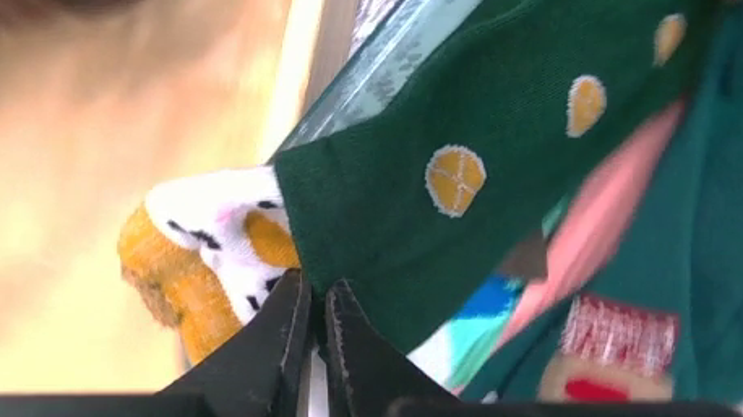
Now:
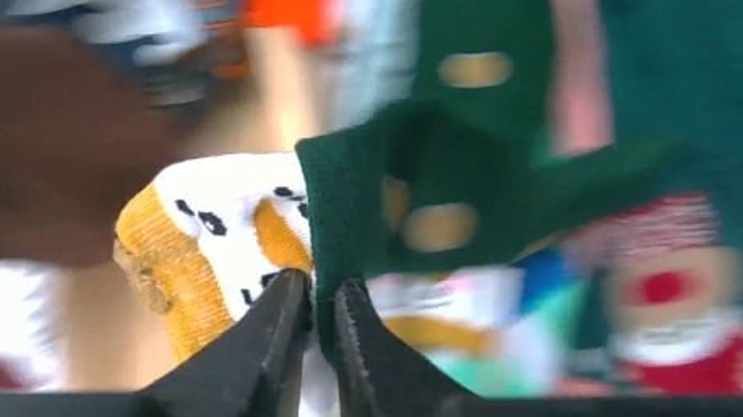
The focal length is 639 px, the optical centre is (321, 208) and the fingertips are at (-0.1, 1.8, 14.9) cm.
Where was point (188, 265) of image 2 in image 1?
[193, 276]
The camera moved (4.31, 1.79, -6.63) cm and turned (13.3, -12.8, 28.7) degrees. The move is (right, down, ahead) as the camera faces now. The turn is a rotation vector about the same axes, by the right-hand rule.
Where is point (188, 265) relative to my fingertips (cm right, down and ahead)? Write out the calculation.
Same point in image 1: (193, 276)
Lens distortion: small
Without the rotation = (193, 276) rotated by (-13.3, 12.8, -28.7) degrees = (417, 446)
Shift in x = 417 - 188 = 229 px
Pixels from centre = 417 - 321 = 96 px
Depth = (focal length * move right - pixels from centre * move ahead) / shift = (639 * 4.31 - 96 * (-6.63)) / 229 = (2754.09 - (-636.48)) / 229 = 3390.57 / 229 = 14.8 cm
Right of the camera = (x - centre x) * depth / focal length = (188 - 321) * 14.8 / 639 = -3.1 cm
Down from the camera = (y - centre y) * depth / focal length = (265 - 208) * 14.8 / 639 = 1.3 cm
Offset = (right, down, depth) - fingertips = (-3.1, 1.3, 14.8) - (-0.1, 1.8, 14.9) = (-3.0, -0.5, -0.1) cm
Is that point where the fingertips would close? maybe
